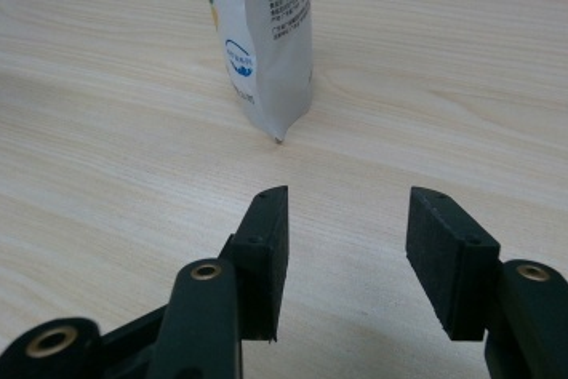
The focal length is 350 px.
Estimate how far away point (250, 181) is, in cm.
17.4
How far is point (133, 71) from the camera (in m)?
0.237
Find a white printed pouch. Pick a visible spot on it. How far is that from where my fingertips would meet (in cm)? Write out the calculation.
Where the fingertips would meet: at (346, 211), depth ≈ 11.2 cm
White printed pouch: at (261, 26), depth ≈ 14.4 cm
Forward = object depth - fingertip depth = 14.4 - 11.2 = 3.2 cm
Right of the fingertips ≈ -3.3 cm
Down from the fingertips ≈ -7.5 cm
Straight-line distance = √(forward² + right² + down²) = √(3.2² + (-3.3)² + (-7.5)²) = 8.8 cm
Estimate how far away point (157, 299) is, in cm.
13.7
